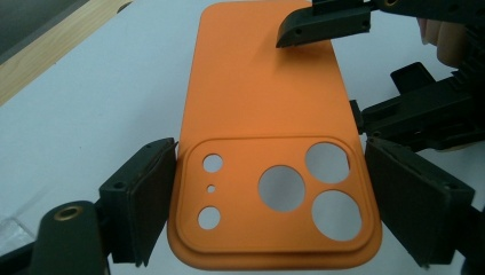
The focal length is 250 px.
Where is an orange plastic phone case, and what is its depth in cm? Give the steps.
Location: (268, 105)
Edge pixels: (181, 134), (357, 134)
Apparent span = 357 − 181 = 176 px
True span ≈ 7.0 cm
Distance from the camera = focal length × true span / apparent span = 250 × 7.0 / 176 = 9.9 cm
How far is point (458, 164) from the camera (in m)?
0.24
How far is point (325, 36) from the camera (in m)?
0.10
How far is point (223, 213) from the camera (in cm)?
8.5
